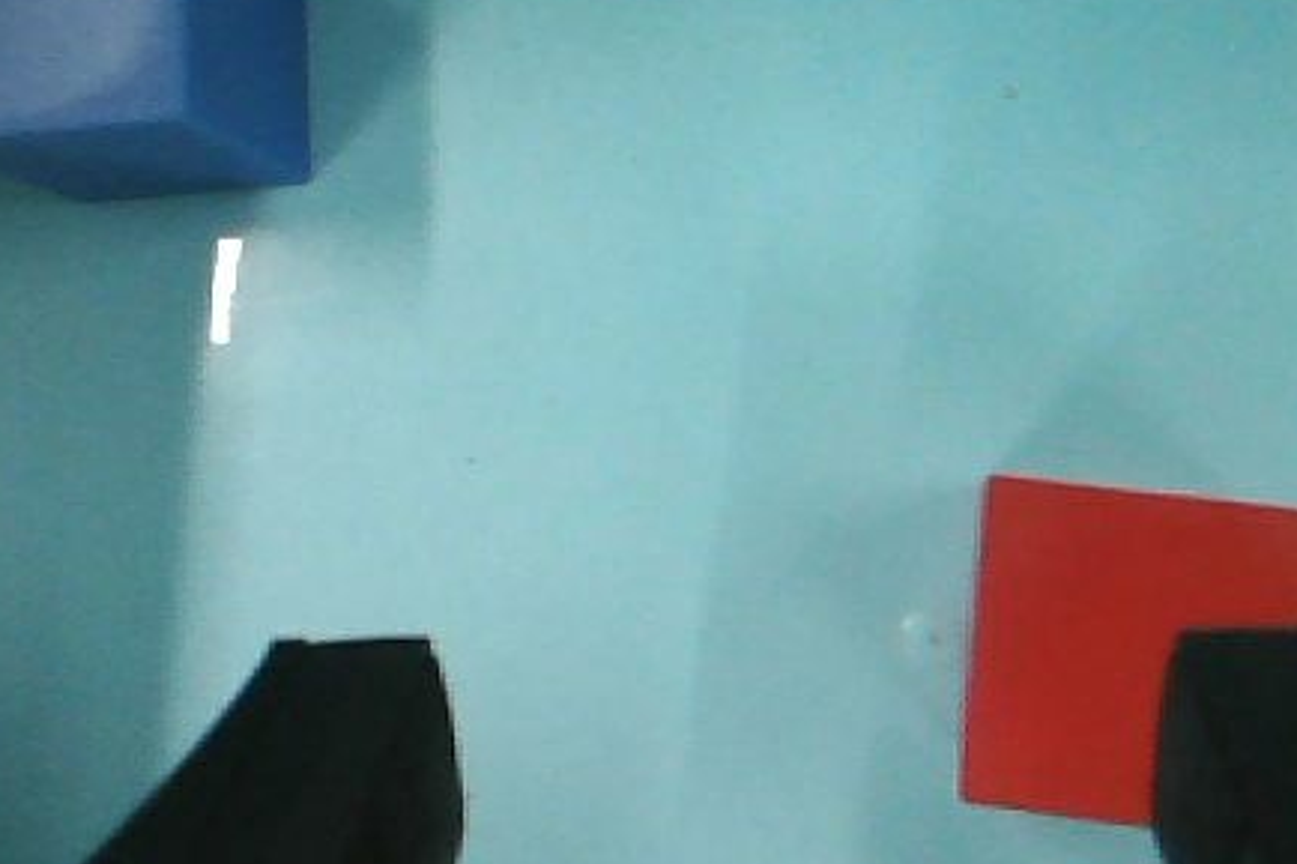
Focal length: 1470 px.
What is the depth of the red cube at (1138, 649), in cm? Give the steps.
Actual size ≈ 3.6 cm
Endpoints: (1119, 822), (1156, 492)
Size in pixels = √((1156 - 1119)² + (822 - 492)²) = 332 px
Depth = focal length · actual size / size in pixels = 1470 · 3.6 / 332 = 15.9 cm
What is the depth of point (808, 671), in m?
0.193
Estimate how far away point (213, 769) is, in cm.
9.4
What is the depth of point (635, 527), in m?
0.198
